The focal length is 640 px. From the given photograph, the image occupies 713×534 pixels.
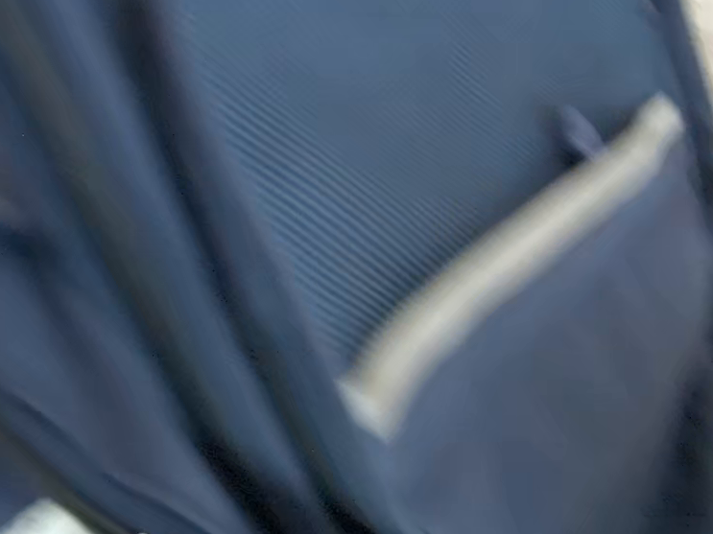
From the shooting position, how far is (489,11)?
204mm

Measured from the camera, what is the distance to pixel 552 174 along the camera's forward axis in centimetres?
21.5

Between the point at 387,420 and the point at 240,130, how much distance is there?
0.183ft

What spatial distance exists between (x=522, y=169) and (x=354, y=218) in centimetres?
7.9

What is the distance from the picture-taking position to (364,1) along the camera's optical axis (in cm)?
15.4

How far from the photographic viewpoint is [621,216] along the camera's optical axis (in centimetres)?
22.5

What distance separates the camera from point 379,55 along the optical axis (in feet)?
0.51

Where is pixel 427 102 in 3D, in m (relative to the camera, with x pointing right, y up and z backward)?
(0.015, 0.037, -0.170)

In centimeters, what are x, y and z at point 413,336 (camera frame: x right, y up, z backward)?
(0.9, -1.3, -13.7)

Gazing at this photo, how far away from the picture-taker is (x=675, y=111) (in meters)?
0.30

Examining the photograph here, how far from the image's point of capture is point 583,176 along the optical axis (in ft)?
0.74

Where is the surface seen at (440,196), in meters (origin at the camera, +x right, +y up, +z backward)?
(0.017, 0.016, -0.166)

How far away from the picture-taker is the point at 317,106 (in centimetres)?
13.7

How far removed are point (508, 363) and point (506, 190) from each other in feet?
0.17

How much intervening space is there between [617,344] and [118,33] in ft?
0.51

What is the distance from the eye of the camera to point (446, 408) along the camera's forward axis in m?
0.14
